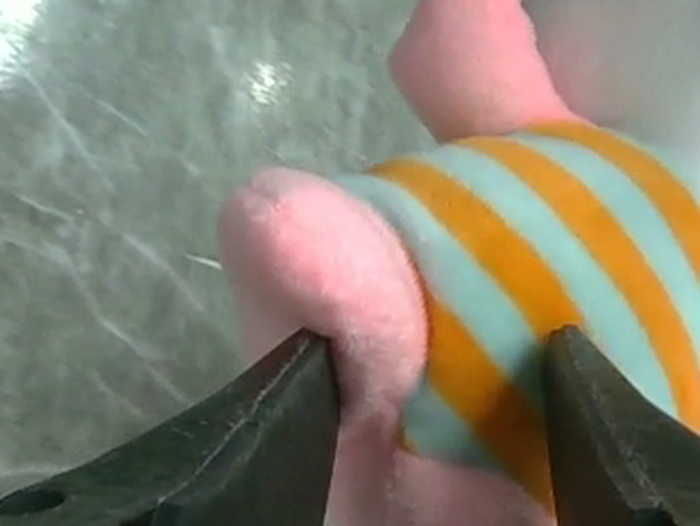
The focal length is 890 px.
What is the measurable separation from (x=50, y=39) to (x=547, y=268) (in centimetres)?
22.9

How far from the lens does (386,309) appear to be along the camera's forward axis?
0.433 feet

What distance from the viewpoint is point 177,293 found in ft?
1.101

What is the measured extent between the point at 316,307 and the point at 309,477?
0.025m

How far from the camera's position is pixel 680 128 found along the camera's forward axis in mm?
167

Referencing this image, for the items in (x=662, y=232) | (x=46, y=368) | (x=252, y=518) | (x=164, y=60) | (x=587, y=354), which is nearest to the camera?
(x=252, y=518)

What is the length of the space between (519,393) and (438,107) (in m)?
0.061

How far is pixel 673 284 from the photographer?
148 mm

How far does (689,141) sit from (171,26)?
0.748 feet

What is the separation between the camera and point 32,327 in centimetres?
30.4

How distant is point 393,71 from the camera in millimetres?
179

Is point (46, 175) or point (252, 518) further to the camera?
point (46, 175)

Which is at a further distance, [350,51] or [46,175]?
[350,51]

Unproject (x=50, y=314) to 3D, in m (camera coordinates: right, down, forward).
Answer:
(-0.097, 0.016, 0.308)

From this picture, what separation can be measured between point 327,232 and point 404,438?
36mm

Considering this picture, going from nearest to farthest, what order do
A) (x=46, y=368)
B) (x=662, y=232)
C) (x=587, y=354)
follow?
1. (x=587, y=354)
2. (x=662, y=232)
3. (x=46, y=368)

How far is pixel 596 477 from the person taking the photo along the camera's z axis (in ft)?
0.268

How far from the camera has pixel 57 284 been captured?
0.309 meters

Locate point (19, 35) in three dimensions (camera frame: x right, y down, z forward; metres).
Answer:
(-0.107, -0.075, 0.306)

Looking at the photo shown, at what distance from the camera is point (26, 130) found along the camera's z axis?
306 millimetres

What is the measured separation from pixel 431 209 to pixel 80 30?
218 mm

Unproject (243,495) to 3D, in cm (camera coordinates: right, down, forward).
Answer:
(-1.0, 2.2, 8.8)
